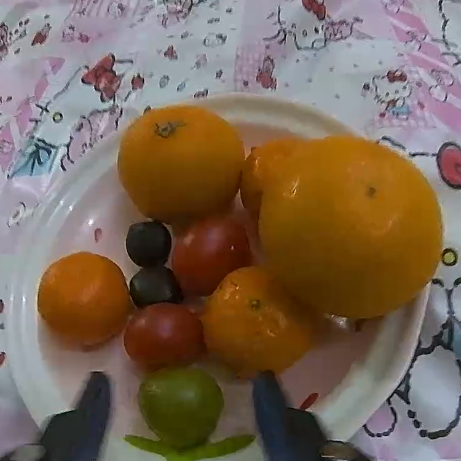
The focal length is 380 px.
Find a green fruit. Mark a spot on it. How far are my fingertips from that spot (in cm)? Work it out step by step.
Where the fingertips would meet: at (185, 390), depth: about 12.9 cm
Green fruit: at (181, 402), depth: about 13.1 cm
Forward = object depth - fingertip depth = 13.1 - 12.9 = 0.2 cm
Right of the fingertips: about -0.1 cm
Down from the fingertips: about 0.5 cm
Straight-line distance = sqrt(forward^2 + right^2 + down^2) = sqrt(0.2^2 + (-0.1)^2 + 0.5^2) = 0.5 cm
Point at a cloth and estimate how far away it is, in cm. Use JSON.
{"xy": [420, 47], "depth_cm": 16.6}
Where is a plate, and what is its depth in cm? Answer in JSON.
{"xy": [351, 371], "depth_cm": 12.3}
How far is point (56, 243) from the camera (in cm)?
20.5
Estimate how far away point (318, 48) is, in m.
0.20
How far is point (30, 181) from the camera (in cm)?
24.2
